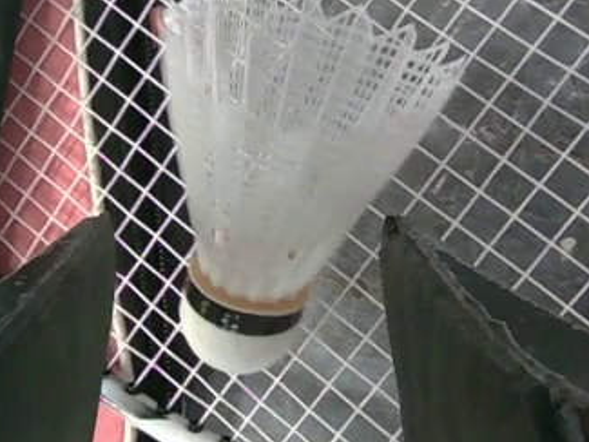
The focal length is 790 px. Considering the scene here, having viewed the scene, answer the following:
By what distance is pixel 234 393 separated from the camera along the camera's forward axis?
7.78 inches

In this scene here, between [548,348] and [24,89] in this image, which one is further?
[24,89]

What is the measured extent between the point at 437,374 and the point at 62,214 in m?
0.130

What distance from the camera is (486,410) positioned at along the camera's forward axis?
0.272 feet

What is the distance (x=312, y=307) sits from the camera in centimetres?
20.6

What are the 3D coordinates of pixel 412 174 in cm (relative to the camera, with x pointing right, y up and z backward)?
(2.9, 1.2, -19.4)

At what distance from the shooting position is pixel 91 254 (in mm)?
121

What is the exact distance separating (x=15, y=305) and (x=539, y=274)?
0.129 meters

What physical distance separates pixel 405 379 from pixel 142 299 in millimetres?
98

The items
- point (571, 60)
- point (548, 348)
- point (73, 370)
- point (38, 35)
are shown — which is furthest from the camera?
point (38, 35)

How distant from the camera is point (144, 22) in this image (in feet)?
0.659

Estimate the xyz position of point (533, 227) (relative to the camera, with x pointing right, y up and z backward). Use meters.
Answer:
(0.056, -0.001, -0.188)

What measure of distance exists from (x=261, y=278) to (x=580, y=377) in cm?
7.8

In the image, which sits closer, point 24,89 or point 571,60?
point 571,60

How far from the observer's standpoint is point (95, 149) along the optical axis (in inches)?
7.89

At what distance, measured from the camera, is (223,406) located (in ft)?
0.644

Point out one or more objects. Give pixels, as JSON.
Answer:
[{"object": "white shuttlecock", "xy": [289, 115]}]

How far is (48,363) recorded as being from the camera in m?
0.098
